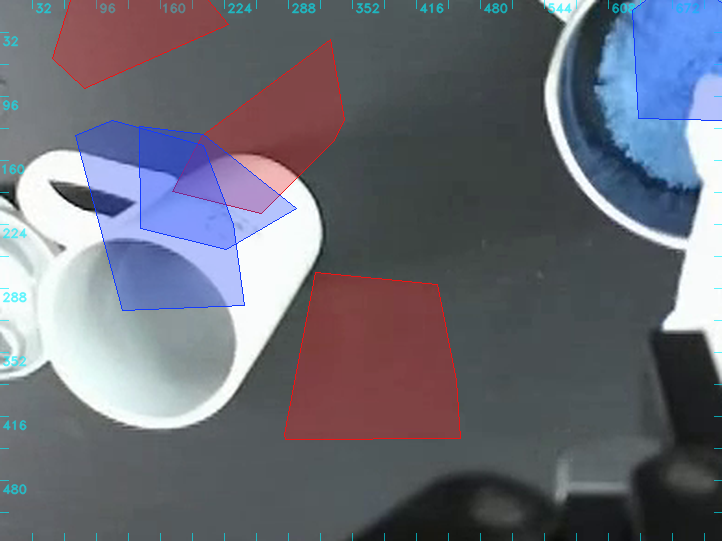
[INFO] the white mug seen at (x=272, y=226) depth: 0.583 metres.
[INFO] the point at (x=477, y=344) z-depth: 0.646 metres.
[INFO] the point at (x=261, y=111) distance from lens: 0.629 metres.
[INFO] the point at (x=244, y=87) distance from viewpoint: 0.627 metres.
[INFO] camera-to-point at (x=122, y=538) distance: 0.747 metres.
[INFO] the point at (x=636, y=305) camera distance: 0.617 metres.
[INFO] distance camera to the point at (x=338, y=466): 0.694 metres.
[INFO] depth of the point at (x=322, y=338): 0.668 metres.
